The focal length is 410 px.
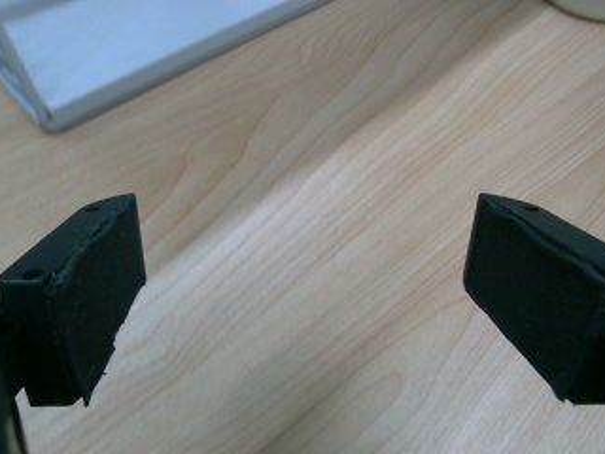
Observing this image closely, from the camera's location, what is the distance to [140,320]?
15.0 cm

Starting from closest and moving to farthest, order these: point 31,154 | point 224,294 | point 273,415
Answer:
point 273,415 < point 224,294 < point 31,154

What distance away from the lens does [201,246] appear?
0.169 meters

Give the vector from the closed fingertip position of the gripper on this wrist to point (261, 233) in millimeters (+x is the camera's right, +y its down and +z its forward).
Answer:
(-20, 1, 63)

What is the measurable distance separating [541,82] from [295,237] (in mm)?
181

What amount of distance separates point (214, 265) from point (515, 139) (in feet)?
0.545

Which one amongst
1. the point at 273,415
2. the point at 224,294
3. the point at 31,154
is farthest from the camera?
the point at 31,154

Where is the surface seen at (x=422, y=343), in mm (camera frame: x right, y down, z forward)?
(45, 44, 158)

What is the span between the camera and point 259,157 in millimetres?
196

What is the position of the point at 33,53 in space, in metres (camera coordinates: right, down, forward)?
(-0.138, -0.089, 0.200)

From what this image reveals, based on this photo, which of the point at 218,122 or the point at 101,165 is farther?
the point at 218,122

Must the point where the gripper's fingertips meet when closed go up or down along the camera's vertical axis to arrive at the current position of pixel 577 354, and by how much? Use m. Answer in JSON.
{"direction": "down", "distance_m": 0.019}

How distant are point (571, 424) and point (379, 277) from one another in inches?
3.20

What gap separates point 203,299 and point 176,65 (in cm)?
12.8

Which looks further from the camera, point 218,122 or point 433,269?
point 218,122

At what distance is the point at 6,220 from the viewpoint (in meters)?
0.165

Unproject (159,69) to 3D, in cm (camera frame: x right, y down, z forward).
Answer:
(-7.3, -8.1, 20.5)

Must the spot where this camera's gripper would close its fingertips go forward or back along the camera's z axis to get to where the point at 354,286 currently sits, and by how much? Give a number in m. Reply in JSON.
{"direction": "forward", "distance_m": 0.055}

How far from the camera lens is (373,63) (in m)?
0.242

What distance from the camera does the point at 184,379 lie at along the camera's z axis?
0.464 ft

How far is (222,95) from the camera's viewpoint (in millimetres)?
215

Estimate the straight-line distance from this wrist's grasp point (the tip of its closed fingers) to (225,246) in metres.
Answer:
0.068

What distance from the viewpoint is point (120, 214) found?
3.31 inches

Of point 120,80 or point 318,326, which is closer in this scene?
point 318,326

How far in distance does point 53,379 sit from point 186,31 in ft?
0.675

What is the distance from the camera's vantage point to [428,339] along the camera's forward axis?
0.159 metres

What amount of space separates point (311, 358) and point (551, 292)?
0.092 m
